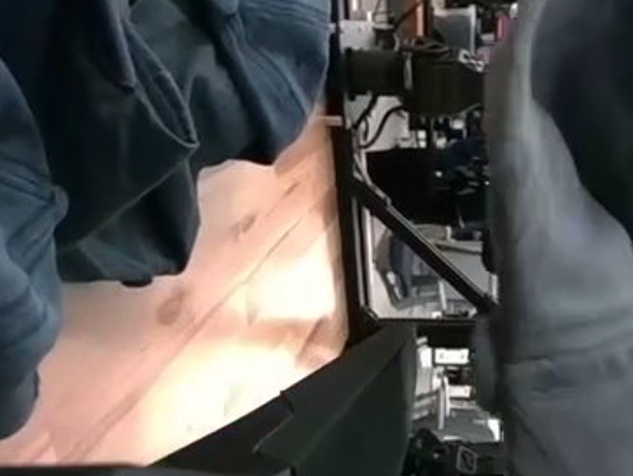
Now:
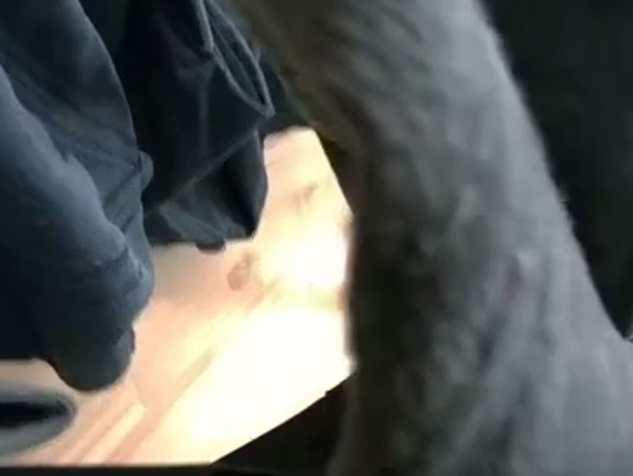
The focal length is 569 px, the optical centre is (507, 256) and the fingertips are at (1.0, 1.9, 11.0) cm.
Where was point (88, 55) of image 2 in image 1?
out of view
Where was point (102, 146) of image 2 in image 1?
[10, 181]
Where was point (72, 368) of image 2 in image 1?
out of view
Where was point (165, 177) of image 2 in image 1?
[82, 211]
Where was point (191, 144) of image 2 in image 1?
[111, 177]
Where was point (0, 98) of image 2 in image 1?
out of view
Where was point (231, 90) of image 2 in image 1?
[153, 124]
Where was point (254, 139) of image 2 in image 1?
[182, 171]
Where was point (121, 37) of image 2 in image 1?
[36, 69]
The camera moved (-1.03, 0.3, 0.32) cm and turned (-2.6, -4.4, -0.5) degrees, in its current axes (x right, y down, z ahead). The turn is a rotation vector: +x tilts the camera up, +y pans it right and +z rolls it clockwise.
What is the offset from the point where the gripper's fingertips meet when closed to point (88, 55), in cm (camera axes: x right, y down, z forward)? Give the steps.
Match in image 1: out of view, so can't triangulate
Estimated depth ≈ 17.5 cm
Right of the camera ≈ -13.1 cm
Down from the camera ≈ -6.3 cm
Offset = (right, down, depth) − fingertips = (-13.1, -6.3, 17.5) − (1.0, 1.9, 11.0) = (-14.1, -8.2, 6.5) cm
Would closing now pinch that exact spot? no
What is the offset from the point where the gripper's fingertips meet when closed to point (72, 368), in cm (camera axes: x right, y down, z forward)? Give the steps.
Match in image 1: out of view, so can't triangulate
Estimated depth ≈ 15.7 cm
Right of the camera ≈ -12.2 cm
Down from the camera ≈ 3.1 cm
Offset = (right, down, depth) − fingertips = (-12.2, 3.1, 15.7) − (1.0, 1.9, 11.0) = (-13.2, 1.2, 4.7) cm
Would closing now pinch that exact spot? no
